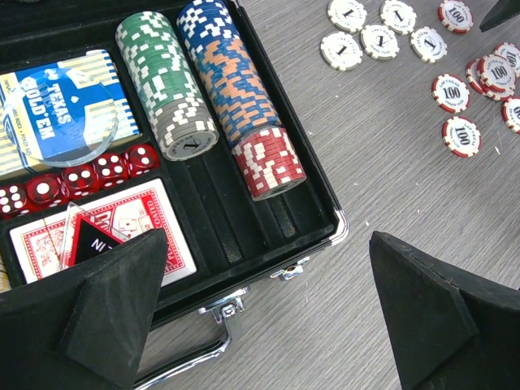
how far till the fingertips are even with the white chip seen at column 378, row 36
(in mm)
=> 242
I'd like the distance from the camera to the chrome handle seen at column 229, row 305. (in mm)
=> 213
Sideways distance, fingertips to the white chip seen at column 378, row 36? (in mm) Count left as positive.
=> -102
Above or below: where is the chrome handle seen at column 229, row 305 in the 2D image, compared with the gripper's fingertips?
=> Below
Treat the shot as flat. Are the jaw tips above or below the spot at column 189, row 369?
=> Above
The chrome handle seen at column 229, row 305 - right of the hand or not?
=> Nope
